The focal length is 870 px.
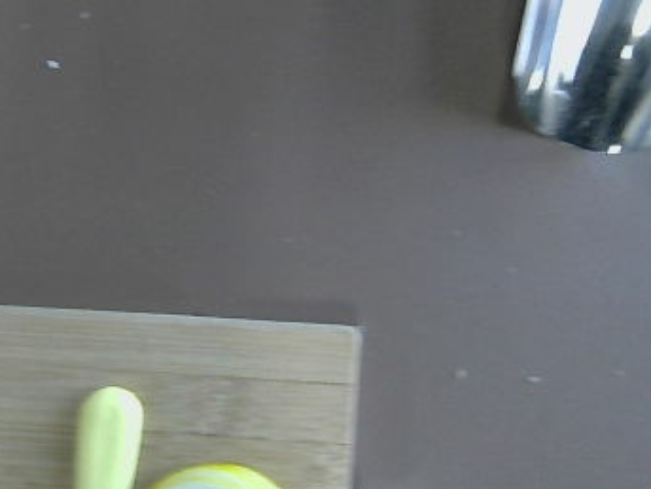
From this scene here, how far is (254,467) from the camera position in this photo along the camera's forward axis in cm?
33.6

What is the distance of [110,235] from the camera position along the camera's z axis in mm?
348

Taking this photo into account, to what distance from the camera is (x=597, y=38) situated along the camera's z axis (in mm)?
331

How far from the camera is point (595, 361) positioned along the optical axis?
357 millimetres

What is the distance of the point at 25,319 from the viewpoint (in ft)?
1.090

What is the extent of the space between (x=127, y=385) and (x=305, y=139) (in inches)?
4.65

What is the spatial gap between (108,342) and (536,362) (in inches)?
6.60

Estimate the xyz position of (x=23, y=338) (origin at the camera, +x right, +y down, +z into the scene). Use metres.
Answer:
(-0.115, 0.036, 0.332)

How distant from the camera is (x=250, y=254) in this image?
0.350 metres

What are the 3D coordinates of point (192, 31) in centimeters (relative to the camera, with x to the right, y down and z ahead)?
(-5.4, -8.6, 34.7)

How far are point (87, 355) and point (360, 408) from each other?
108 millimetres

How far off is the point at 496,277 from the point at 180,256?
0.126 metres

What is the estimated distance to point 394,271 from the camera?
35.3 centimetres

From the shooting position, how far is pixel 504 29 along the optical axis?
351 mm

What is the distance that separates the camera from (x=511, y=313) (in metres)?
0.355

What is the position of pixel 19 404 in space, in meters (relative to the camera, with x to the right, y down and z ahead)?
(-0.116, 0.061, 0.332)

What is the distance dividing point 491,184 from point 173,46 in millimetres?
139

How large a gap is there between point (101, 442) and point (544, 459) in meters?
0.172
